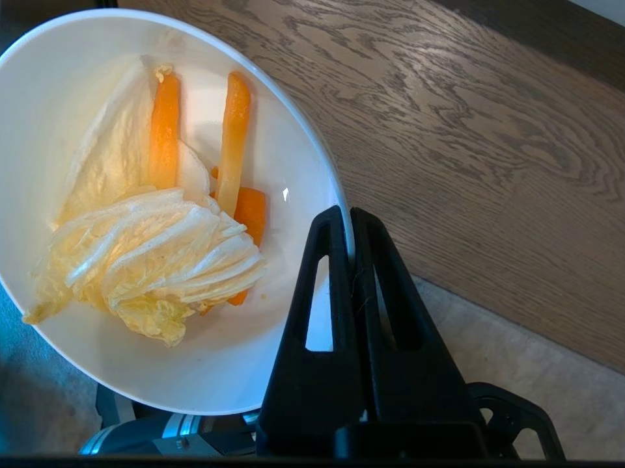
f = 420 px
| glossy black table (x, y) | Not in frame. |
